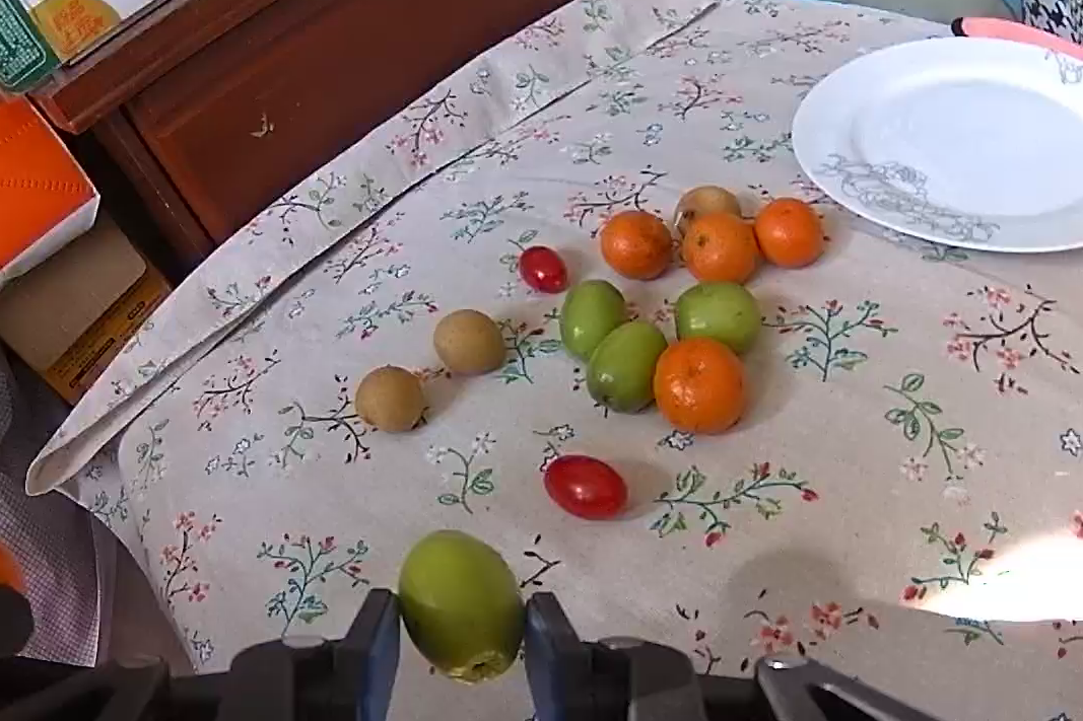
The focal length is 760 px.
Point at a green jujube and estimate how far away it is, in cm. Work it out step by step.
Position in the image: (461, 604)
Edge pixels: (460, 531), (460, 679)
Apparent size = 679 - 531 = 148 px
Actual size ≈ 2.9 cm
Distance = focal length · actual size / apparent size = 760 · 2.9 / 148 = 14.9 cm
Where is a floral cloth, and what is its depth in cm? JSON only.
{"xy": [926, 400], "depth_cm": 23.3}
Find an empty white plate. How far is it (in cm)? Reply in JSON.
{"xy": [982, 141], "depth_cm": 29.6}
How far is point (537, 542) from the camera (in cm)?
26.4
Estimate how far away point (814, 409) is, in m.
0.250
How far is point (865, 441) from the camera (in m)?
0.234
